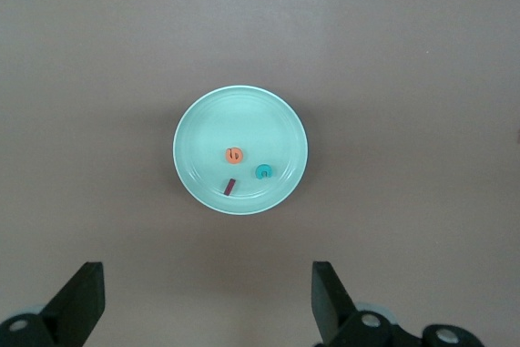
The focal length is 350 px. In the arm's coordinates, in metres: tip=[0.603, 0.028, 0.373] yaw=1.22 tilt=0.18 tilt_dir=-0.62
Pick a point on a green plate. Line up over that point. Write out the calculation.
Green plate: at (248, 118)
Where the gripper would land: (235, 113)
Offset right in the image ≈ 0.018 m
Offset up in the image ≈ -0.009 m
Image right, in the arm's axes = (cos(yaw), sin(yaw)) = (cos(1.22), sin(1.22)) = (0.344, 0.939)
Image up, in the arm's axes = (-sin(yaw), cos(yaw)) = (-0.939, 0.344)
Move = offset right · image right + offset up · image up = 0.018 · (0.344, 0.939) + (-0.009) · (-0.939, 0.344) = (0.015, 0.014) m
Target = tip + move = (0.603, 0.028) + (0.015, 0.014) = (0.618, 0.042) m
Length of the move = √(0.015² + 0.014²) = 0.021 m
Lined up already (within 0.02 m)? 0.021 ≥ 0.02, so no
